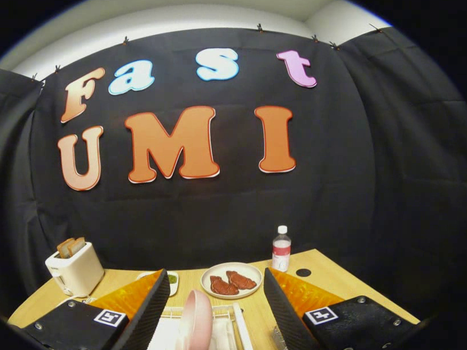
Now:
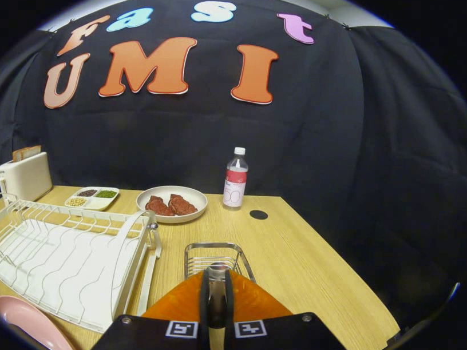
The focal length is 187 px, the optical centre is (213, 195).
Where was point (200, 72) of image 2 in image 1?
[226, 148]
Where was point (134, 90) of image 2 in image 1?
[166, 175]
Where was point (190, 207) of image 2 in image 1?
[248, 281]
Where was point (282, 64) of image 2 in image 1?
[297, 121]
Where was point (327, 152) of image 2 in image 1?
[348, 199]
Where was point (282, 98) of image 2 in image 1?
[303, 160]
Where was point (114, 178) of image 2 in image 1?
[160, 258]
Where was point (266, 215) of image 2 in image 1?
[309, 272]
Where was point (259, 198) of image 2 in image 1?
[298, 256]
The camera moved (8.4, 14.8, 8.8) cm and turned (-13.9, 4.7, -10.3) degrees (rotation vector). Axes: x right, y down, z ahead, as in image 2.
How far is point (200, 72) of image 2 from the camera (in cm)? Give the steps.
Same point in image 1: (226, 148)
Lens distortion: too large to triangulate
Estimated depth ≈ 50.4 cm
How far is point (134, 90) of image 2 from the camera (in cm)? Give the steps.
Same point in image 1: (166, 175)
Lens distortion: too large to triangulate
Estimated depth ≈ 51.1 cm
